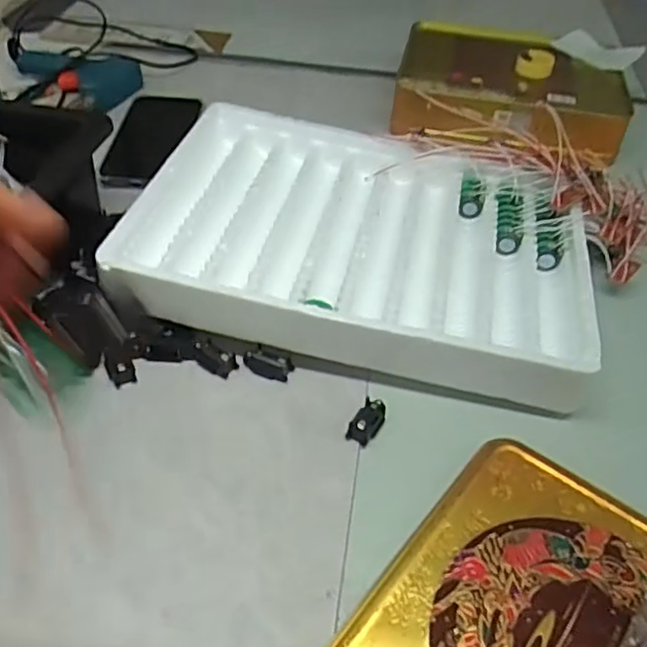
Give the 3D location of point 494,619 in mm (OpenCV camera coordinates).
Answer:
(87, 150, 326)

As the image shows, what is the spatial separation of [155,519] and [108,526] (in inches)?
1.02

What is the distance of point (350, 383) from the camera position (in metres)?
0.447

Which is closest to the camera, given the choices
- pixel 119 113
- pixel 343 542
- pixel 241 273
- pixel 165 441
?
pixel 343 542

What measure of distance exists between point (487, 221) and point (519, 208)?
3.0 centimetres

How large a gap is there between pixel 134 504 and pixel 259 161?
0.312m

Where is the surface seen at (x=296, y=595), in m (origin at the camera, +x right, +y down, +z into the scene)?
(-0.015, 0.145, 0.344)

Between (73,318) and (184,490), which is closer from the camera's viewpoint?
(184,490)

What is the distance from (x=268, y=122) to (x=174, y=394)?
0.285 meters

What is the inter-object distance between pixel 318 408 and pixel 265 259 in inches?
4.64

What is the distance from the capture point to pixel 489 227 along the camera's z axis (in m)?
0.535

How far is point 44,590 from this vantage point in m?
0.339

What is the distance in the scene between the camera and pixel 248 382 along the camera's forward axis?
1.462 feet

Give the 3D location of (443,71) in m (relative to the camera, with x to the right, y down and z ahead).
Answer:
(0.128, -0.269, 0.686)

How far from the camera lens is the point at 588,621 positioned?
0.328 metres

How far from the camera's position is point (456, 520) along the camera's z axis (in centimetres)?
36.5

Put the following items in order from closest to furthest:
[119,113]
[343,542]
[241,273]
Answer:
[343,542], [241,273], [119,113]

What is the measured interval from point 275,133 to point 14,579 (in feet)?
1.350

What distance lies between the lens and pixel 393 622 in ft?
1.065

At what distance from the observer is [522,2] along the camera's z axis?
1035 millimetres

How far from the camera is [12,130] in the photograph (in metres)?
0.512

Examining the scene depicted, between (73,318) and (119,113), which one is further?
(119,113)

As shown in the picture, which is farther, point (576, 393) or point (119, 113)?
point (119, 113)
